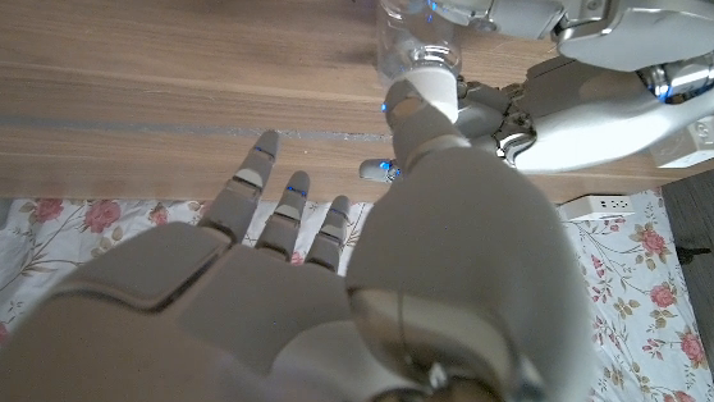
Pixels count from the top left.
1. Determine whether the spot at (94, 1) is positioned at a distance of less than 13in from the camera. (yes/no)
yes
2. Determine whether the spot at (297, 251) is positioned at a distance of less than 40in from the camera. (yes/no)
yes
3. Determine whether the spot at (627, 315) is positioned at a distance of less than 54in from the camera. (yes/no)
yes
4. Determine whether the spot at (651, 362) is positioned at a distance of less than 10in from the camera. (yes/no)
no
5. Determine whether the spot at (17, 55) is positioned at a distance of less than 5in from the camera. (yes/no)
no
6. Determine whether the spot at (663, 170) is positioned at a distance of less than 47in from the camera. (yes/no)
yes
